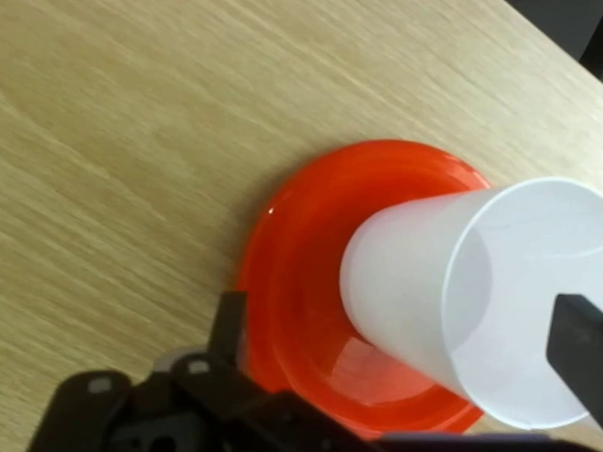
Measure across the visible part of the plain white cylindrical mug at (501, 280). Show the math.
True span ≈ 6.7 cm
Edges: (440, 382), (563, 179)
Span in pixels = √((563 − 440)² + (382 − 179)²) = 237 px
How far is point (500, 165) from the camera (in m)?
0.257
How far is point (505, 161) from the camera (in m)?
0.257
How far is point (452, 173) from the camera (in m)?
0.236
